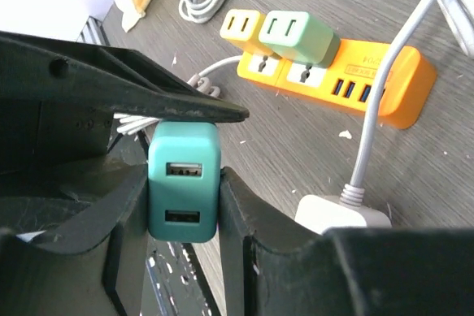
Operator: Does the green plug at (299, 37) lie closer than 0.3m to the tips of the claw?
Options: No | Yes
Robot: Yes
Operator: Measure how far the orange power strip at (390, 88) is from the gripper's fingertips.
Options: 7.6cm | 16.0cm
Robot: 16.0cm
